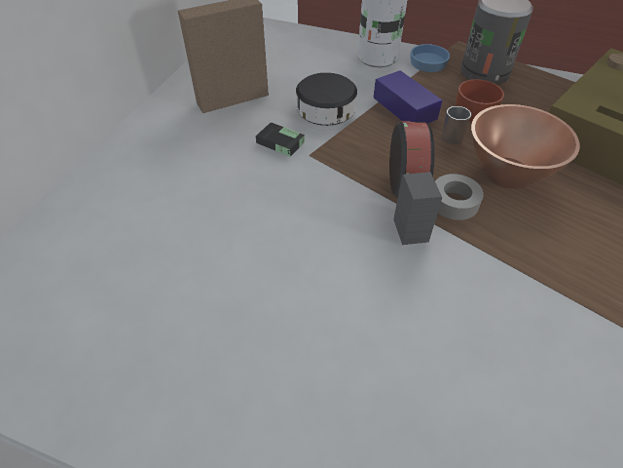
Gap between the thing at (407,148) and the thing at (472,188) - 1 centimeter
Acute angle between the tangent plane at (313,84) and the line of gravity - 90 deg
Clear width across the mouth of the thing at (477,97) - 6 centimeters
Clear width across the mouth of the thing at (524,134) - 11 centimeters
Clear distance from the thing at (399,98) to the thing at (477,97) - 3 centimeters
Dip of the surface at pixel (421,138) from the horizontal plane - 18 deg
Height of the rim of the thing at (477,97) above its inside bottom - 3 centimeters
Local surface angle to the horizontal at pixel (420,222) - 90 deg
